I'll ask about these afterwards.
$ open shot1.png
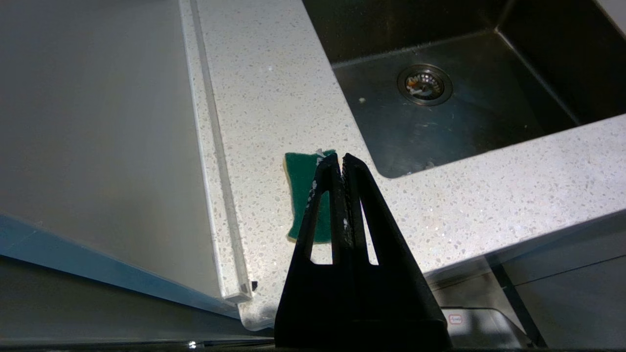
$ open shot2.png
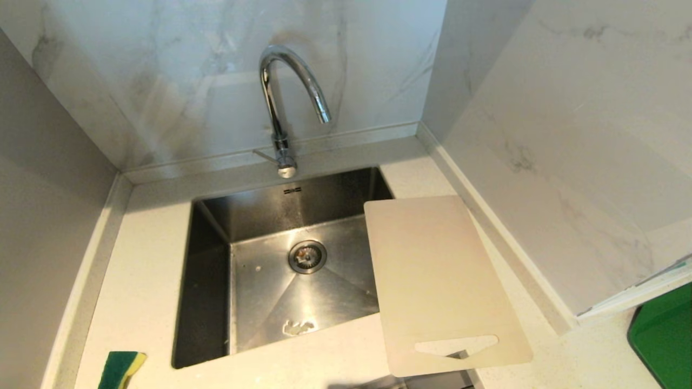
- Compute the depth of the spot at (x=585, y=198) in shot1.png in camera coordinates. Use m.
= 0.321
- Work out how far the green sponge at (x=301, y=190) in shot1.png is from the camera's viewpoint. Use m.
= 0.324
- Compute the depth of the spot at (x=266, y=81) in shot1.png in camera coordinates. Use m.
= 0.392
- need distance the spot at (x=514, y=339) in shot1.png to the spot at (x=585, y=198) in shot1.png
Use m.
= 0.670
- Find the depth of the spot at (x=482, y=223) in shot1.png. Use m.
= 0.313
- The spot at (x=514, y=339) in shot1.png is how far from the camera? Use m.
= 0.811
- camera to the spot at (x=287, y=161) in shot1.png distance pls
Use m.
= 0.337
